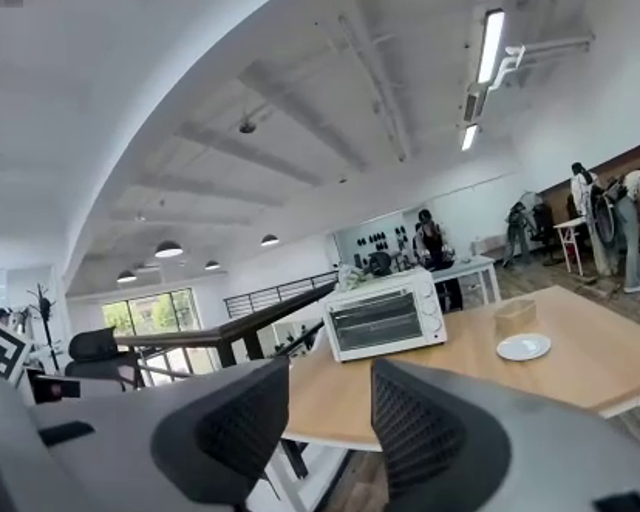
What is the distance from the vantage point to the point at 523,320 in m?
0.64

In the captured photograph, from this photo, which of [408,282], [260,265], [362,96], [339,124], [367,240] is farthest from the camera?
[260,265]

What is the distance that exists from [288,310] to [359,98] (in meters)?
3.71

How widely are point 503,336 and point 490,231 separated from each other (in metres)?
5.78

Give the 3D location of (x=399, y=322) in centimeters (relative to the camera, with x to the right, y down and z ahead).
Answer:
(28.8, 24.4, 80.5)

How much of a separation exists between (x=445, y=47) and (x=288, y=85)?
2.26 meters

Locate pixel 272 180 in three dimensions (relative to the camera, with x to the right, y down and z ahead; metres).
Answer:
(-1.297, -2.060, 6.125)

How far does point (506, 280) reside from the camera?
146.39 inches

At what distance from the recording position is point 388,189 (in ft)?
20.43

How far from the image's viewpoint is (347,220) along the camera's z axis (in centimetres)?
679.0

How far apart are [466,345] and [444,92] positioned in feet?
14.48

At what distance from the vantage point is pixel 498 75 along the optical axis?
1.98 meters

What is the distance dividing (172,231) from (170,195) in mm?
2268

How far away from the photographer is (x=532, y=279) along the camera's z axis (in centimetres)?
316.2

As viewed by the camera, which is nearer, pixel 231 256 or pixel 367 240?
pixel 367 240

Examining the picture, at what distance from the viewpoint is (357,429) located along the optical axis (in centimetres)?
47.9

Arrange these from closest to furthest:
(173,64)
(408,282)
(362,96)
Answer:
1. (408,282)
2. (173,64)
3. (362,96)

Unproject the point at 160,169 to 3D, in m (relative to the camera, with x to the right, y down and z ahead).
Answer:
(-3.246, -1.717, 4.050)

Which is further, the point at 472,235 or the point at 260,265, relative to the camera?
the point at 260,265

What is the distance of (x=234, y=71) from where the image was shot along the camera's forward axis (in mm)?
944

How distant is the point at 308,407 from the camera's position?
637 millimetres

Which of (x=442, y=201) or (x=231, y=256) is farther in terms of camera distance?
(x=231, y=256)

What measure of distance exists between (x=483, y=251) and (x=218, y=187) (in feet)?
22.53
